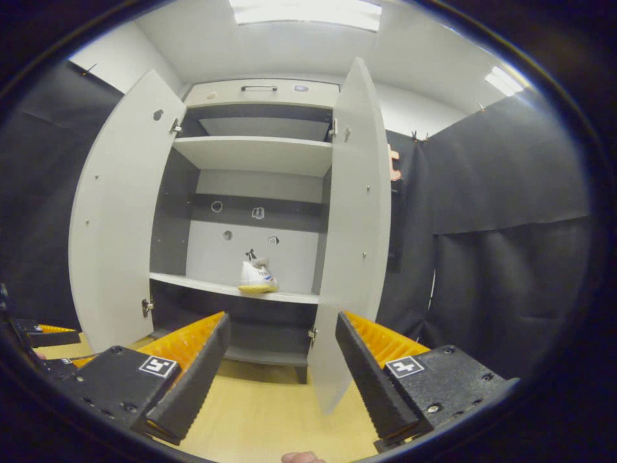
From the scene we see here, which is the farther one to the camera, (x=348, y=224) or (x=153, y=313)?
(x=153, y=313)

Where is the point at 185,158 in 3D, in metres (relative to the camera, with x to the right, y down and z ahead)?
(-0.413, -0.292, 0.575)

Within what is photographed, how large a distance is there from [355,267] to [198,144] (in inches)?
22.58

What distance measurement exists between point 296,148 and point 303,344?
65.6cm

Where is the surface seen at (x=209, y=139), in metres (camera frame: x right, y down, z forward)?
(-0.272, -0.303, 0.487)

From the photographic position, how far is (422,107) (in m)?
1.38

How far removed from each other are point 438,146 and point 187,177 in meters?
1.44

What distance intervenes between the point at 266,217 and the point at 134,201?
46.4 centimetres

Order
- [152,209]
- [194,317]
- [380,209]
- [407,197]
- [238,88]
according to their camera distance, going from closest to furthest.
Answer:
[380,209], [152,209], [238,88], [194,317], [407,197]

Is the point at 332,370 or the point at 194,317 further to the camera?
the point at 194,317

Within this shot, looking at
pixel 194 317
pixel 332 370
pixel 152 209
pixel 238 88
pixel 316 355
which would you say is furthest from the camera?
pixel 194 317

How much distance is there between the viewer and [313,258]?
735 millimetres

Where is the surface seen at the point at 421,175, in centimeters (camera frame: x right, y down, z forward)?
(73.4, -39.7, 112.4)

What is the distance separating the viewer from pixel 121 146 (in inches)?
9.91

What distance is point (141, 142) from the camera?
31.9 cm

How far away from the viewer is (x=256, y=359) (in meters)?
0.41

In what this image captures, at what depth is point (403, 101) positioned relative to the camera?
137.2cm

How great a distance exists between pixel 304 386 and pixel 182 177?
853 millimetres

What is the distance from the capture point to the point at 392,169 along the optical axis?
1.13 metres

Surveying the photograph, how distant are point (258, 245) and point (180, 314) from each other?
419 mm

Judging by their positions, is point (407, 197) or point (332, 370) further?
point (407, 197)

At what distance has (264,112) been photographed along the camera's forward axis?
576 millimetres

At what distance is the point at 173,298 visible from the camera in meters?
0.56
